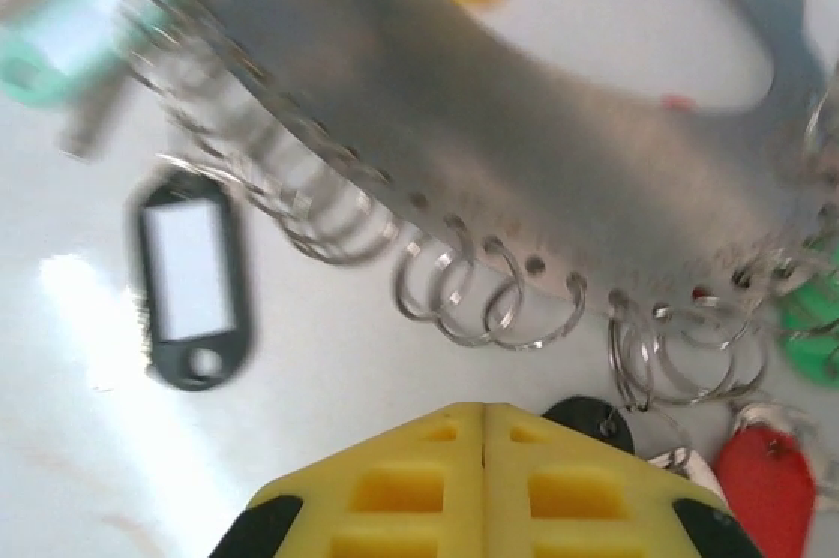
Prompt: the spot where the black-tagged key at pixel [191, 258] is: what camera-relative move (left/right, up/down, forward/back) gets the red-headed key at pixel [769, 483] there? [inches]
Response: left: 5.0, up: 1.9, forward: 0.3

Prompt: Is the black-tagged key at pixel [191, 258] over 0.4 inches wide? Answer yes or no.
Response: Yes

